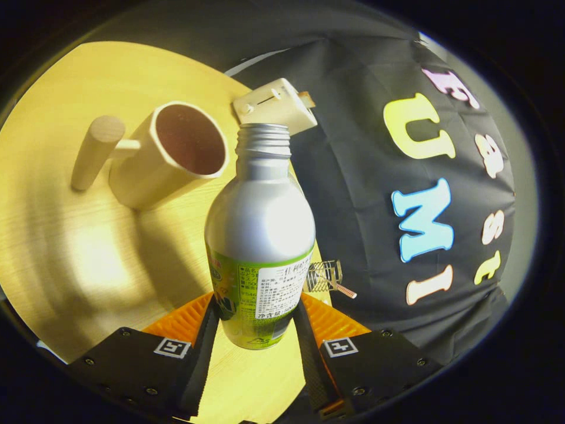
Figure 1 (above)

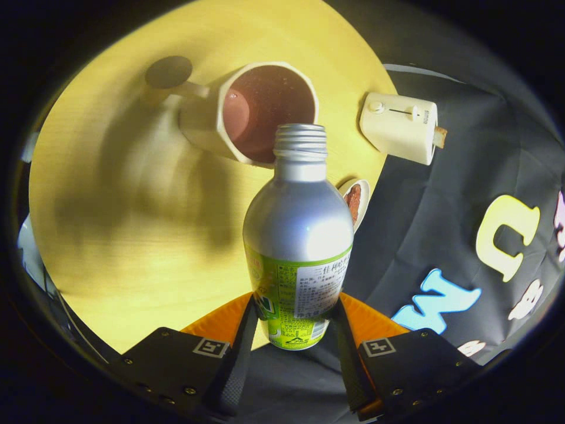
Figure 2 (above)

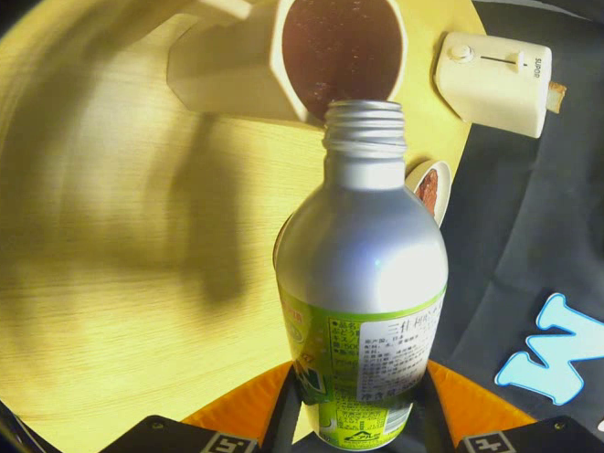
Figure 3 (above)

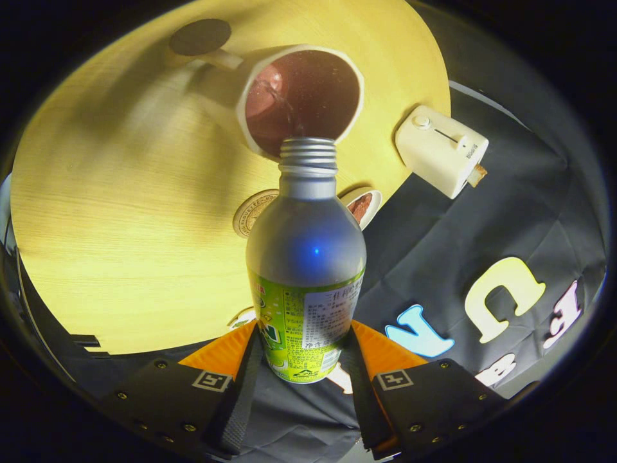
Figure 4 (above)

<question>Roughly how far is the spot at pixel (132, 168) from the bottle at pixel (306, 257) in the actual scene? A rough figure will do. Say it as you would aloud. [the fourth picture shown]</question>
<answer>Twenty-two centimetres</answer>
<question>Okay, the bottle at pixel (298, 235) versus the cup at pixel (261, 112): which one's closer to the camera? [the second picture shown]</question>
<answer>The bottle</answer>
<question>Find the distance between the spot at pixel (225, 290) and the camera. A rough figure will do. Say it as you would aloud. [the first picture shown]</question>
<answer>Ten centimetres</answer>
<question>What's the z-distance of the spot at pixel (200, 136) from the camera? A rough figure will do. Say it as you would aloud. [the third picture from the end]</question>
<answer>Fifteen centimetres</answer>
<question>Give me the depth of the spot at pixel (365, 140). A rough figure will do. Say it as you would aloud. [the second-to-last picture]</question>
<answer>Eight centimetres</answer>
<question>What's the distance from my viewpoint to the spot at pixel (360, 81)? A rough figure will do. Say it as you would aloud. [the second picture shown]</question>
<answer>Thirty-three centimetres</answer>
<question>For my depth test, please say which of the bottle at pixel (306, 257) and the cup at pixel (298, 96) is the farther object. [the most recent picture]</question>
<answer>The cup</answer>
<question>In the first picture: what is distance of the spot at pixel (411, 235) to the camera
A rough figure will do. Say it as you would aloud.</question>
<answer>Sixty-five centimetres</answer>
